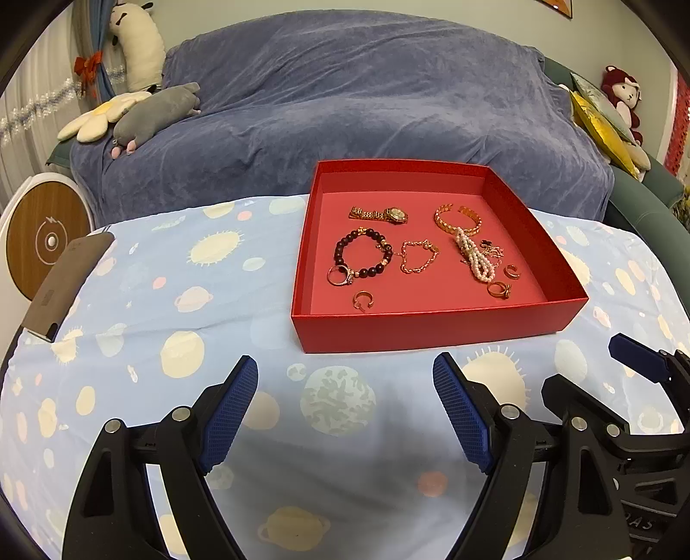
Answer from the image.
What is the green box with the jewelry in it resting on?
The box is red; it's on a patterned light blue cloth.
Looking from the camera, how much further away is the blue covered sofa at <345, 108> than pixel <249, 368> (centimeters)? Digits only.
58.4
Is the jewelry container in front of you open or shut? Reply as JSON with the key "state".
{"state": "open"}
What's the distance between the blue covered sofa at <345, 108> and the gold watch at <380, 214> (centimeters)? Digits only.
60.3
How far from the camera would you say the gold watch at <380, 214> is (centimeters)? Digits only.
30.5
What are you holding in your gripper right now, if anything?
Nothing.
